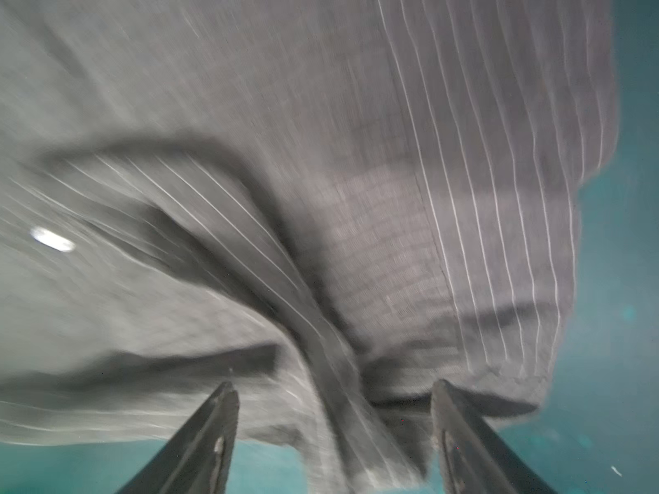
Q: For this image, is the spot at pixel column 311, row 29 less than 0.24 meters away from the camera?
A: yes
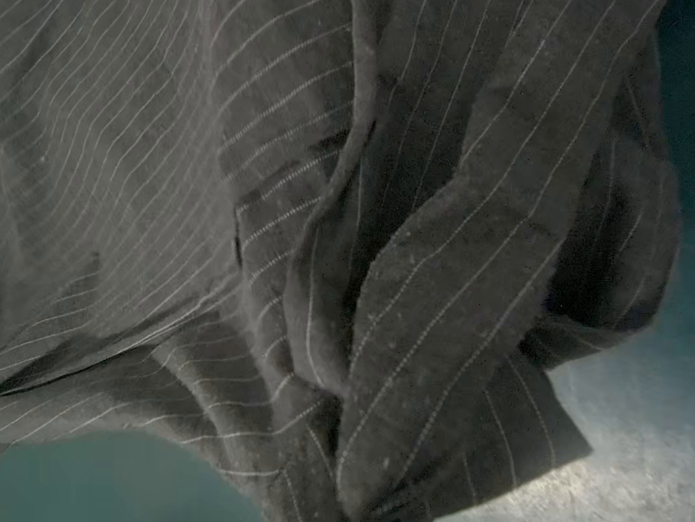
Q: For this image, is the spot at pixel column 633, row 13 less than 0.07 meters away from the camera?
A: no
